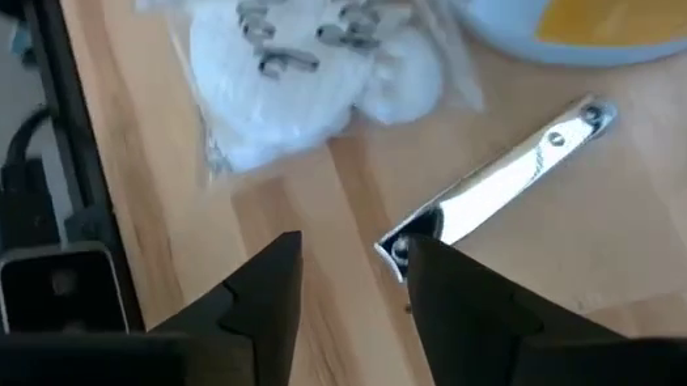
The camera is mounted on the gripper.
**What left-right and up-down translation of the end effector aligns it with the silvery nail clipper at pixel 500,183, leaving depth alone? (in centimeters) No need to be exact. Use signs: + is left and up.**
[-5, +1]

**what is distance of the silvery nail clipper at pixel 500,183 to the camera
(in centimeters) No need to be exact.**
13

